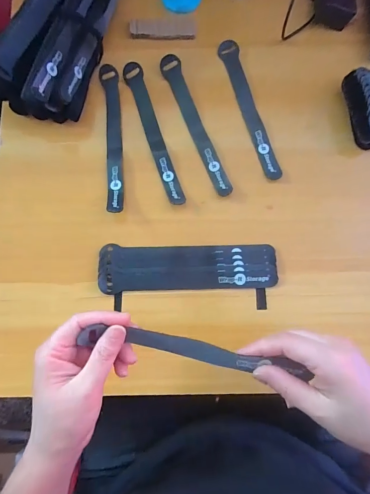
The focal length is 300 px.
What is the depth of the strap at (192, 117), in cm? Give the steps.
Opposite edges: (166, 55), (224, 197)
Physical size ~ 19.1 cm
Size in the image = sqrt((224 - 166)**2 + (197 - 55)**2) = 153 px
Distance from the camera = focal length * physical size / size in the image = 300 * 19.1 / 153 = 37.5 cm
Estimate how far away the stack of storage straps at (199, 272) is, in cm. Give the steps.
Opposite edges: (98, 268), (277, 268)
Physical size ~ 20.6 cm
Size in the image = 277 - 98 = 179 px
Distance from the camera = focal length * physical size / size in the image = 300 * 20.6 / 179 = 34.5 cm
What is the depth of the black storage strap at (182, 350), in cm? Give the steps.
Opposite edges: (79, 332), (306, 368)
Physical size ~ 19.1 cm
Size in the image = sqrt((306 - 79)**2 + (368 - 332)**2) = 230 px
Distance from the camera = focal length * physical size / size in the image = 300 * 19.1 / 230 = 24.9 cm
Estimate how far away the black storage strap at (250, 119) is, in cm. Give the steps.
Opposite edges: (225, 40), (273, 180)
Physical size ~ 19.0 cm
Size in the image = sqrt((273 - 225)**2 + (180 - 40)**2) = 148 px
Distance from the camera = focal length * physical size / size in the image = 300 * 19.0 / 148 = 38.5 cm
